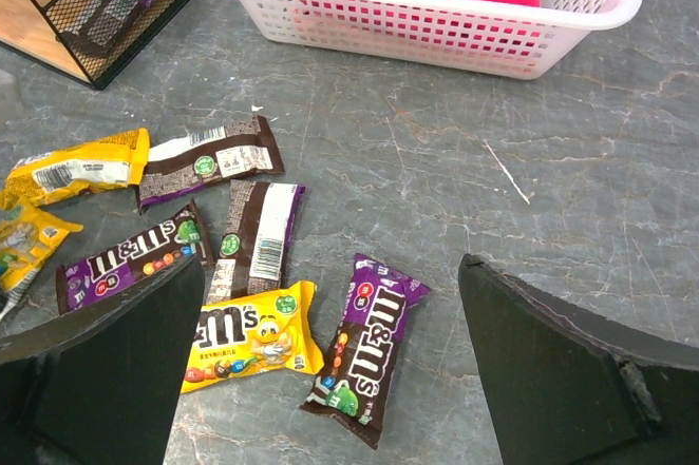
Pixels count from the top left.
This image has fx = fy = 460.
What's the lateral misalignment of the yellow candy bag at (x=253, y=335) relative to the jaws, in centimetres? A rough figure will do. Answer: I'd say 5 centimetres to the left.
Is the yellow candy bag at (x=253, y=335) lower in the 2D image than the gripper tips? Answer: Yes.
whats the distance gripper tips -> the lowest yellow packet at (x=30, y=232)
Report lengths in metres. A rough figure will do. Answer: 0.31 metres from the fingertips.
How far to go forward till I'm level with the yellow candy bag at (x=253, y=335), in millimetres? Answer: Still 49 millimetres.
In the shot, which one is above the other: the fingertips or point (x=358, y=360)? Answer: In the shot, the fingertips are above point (x=358, y=360).
